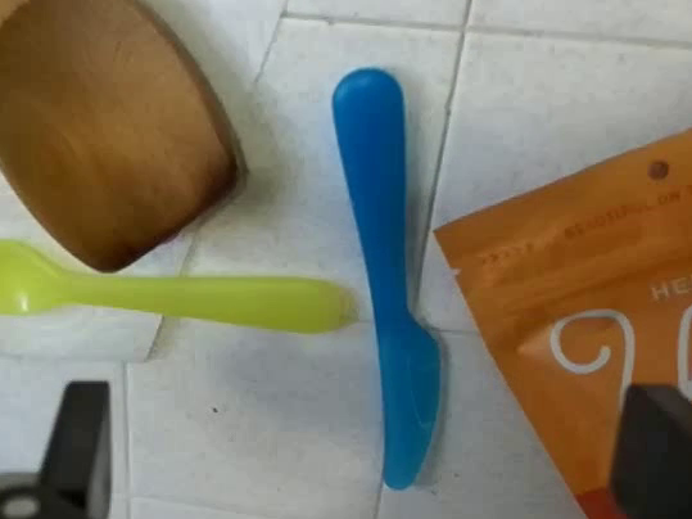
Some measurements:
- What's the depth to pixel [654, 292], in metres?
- About 0.326 metres from the camera.
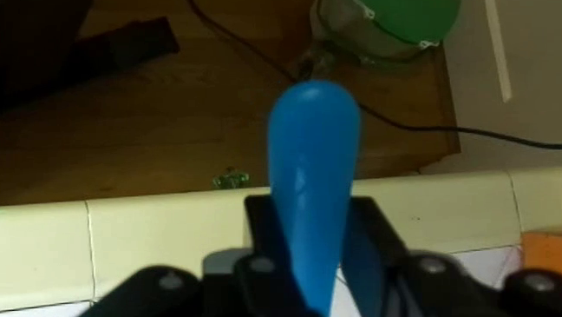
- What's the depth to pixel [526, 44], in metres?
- About 1.402 metres from the camera.
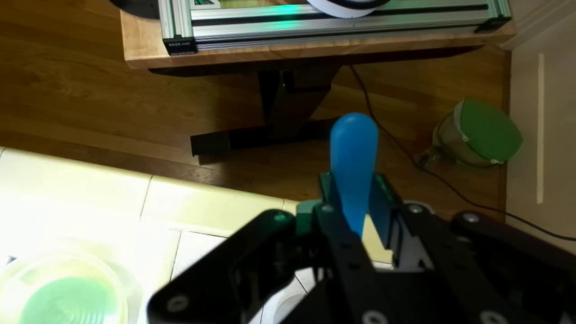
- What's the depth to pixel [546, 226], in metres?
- About 1.200 metres from the camera.
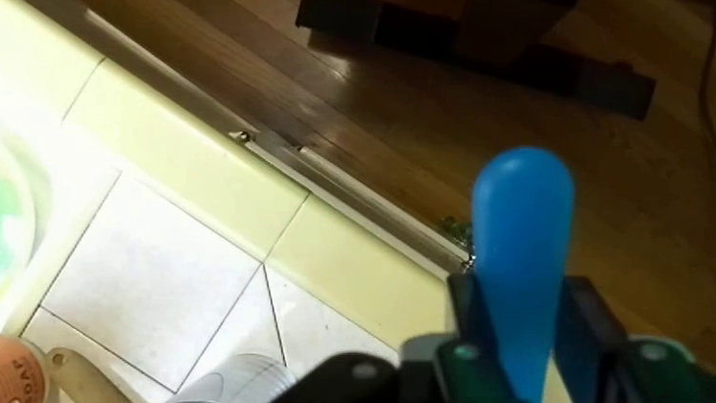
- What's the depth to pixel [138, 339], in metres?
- About 0.476 metres from the camera.
